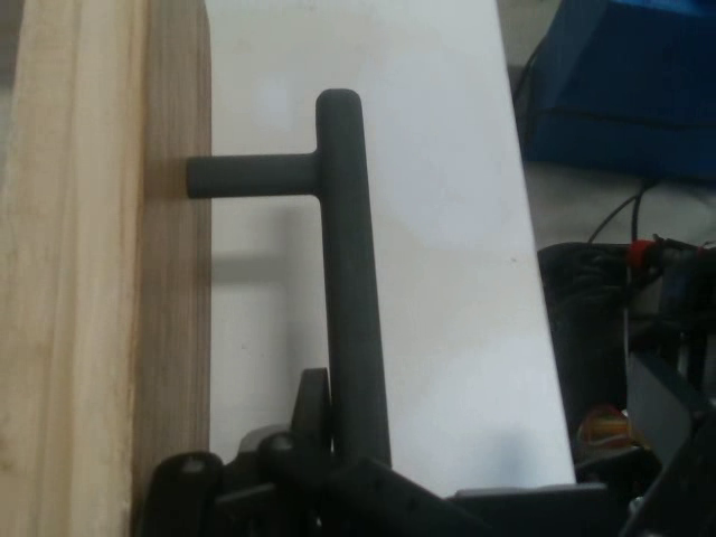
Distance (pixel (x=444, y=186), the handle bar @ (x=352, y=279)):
12.5 cm.
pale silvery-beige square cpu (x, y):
Not in view.
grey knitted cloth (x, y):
Grey knitted cloth not visible.
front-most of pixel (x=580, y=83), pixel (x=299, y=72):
Pixel (x=299, y=72).
